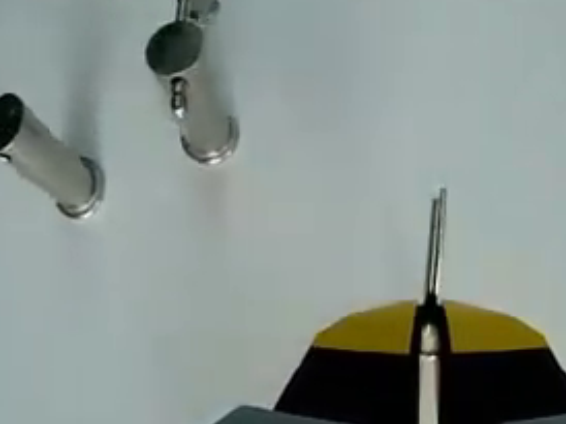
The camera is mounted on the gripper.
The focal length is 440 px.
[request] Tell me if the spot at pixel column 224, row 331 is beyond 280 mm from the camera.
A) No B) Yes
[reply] A
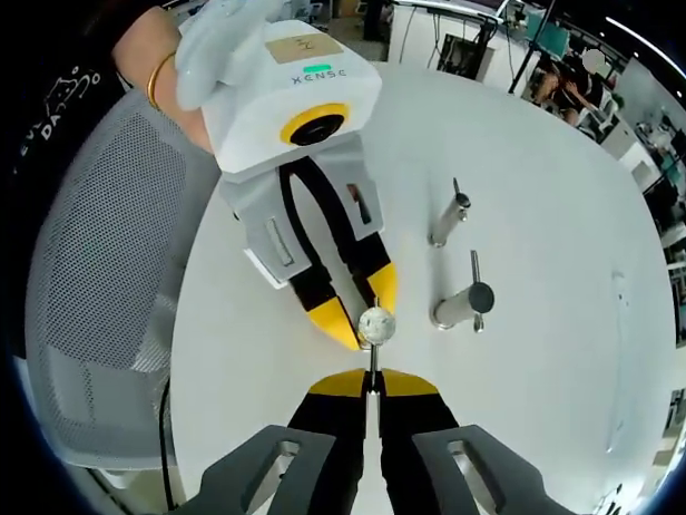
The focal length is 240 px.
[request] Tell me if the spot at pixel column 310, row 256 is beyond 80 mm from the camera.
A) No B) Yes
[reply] B
